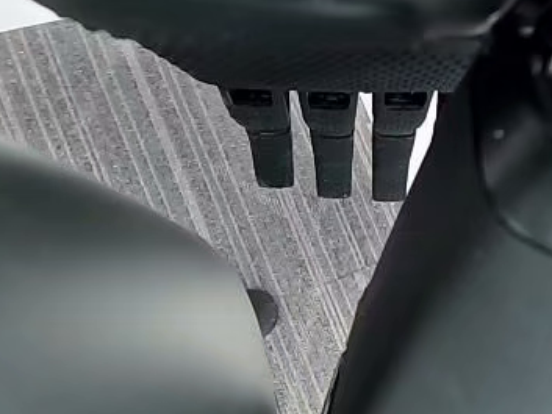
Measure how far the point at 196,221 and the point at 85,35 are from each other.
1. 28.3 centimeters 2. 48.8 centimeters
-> 1
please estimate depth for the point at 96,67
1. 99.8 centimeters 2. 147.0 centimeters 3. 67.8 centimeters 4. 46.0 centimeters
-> 3
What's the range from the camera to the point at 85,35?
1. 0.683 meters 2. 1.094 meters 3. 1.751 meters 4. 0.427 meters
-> 1
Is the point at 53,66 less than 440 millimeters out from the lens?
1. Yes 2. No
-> 2
